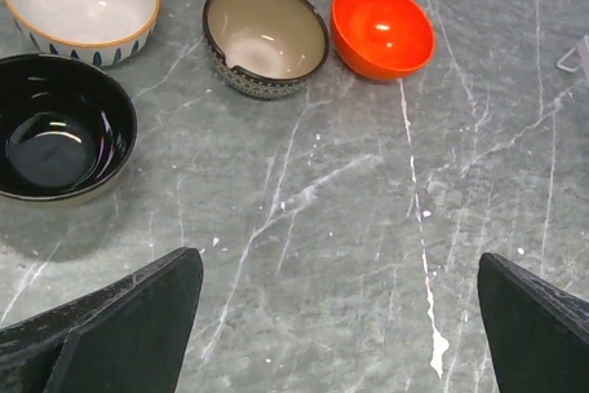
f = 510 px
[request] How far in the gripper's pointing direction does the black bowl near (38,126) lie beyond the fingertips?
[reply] 19.3 centimetres
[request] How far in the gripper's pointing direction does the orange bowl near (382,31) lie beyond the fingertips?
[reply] 40.4 centimetres
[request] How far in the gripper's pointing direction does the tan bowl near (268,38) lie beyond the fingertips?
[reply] 34.7 centimetres
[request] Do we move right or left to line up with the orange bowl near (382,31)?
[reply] Right
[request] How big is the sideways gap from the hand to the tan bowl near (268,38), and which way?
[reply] 7.7 centimetres to the left
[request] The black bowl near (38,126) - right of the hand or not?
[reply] No
